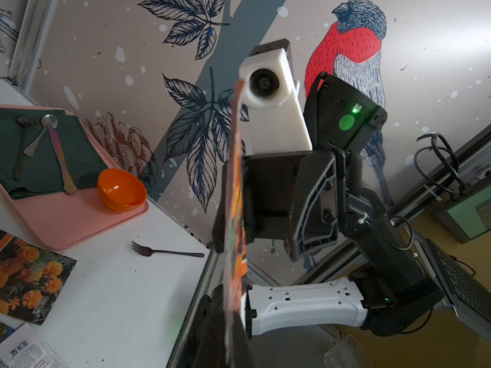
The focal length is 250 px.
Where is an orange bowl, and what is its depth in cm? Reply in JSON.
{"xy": [121, 190], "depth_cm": 59.3}
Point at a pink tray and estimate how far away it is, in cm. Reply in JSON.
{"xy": [68, 226], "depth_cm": 47.9}
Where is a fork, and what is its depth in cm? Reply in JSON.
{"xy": [166, 250], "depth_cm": 60.1}
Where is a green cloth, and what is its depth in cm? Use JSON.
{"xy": [0, 139], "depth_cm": 51.1}
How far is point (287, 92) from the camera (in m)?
0.18
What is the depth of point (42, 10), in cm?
63.7
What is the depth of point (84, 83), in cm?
69.4
